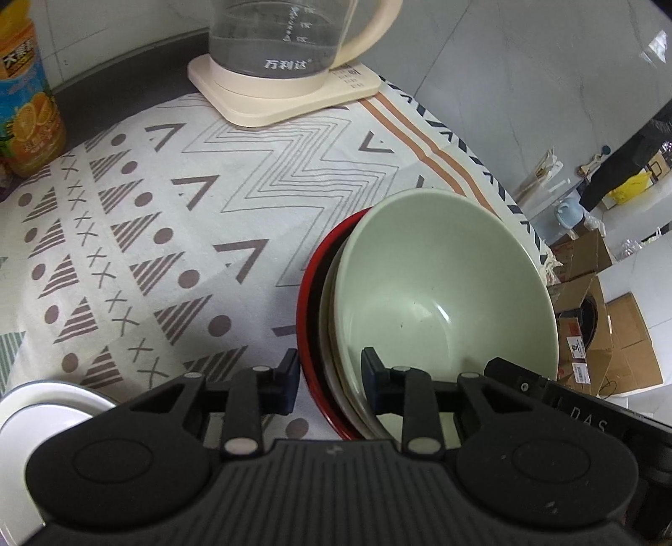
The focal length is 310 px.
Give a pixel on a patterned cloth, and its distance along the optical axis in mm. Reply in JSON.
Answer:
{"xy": [176, 234], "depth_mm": 232}

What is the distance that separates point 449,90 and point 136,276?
1.02m

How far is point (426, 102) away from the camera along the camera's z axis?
920 millimetres

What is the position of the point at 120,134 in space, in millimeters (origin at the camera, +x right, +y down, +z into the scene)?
(-226, -155, 247)

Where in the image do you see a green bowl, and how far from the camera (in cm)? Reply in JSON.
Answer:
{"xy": [445, 290], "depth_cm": 21.4}

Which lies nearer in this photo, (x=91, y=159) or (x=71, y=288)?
(x=71, y=288)

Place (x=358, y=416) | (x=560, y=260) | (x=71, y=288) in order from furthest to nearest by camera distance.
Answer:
1. (x=560, y=260)
2. (x=71, y=288)
3. (x=358, y=416)

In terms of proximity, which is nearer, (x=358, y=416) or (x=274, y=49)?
(x=358, y=416)

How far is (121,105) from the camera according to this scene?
0.26 m

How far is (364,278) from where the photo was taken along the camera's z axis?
193 mm

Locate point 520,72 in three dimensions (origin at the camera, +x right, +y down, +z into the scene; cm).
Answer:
(53.0, -58.6, 61.7)

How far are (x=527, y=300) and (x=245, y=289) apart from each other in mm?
205

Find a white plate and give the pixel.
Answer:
(46, 402)

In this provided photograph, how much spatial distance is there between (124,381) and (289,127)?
0.945 feet

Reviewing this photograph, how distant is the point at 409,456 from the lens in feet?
0.19

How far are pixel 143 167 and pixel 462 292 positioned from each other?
0.985ft

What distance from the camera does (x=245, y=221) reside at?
0.25 metres

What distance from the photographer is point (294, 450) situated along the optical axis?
5.9 centimetres

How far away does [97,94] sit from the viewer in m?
0.24

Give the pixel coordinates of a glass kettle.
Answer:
(290,47)

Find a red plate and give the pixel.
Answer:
[309,336]

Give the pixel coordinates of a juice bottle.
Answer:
(25, 108)

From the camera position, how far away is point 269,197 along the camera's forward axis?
266 mm
